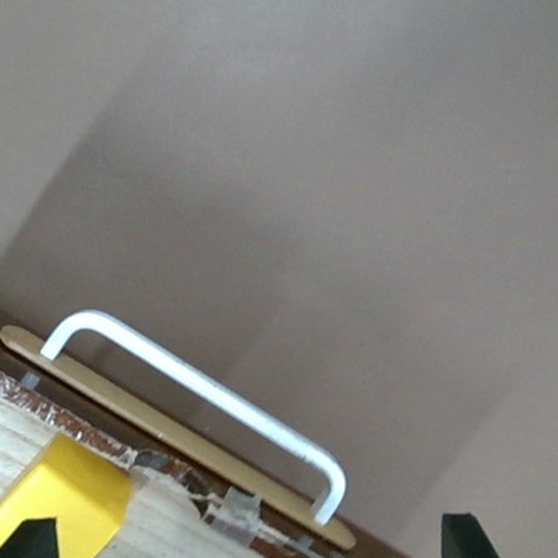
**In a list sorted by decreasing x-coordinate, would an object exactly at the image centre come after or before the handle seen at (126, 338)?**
Before

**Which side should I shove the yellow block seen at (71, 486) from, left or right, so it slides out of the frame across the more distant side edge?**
Left

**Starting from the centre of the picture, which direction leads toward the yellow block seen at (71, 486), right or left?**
Left

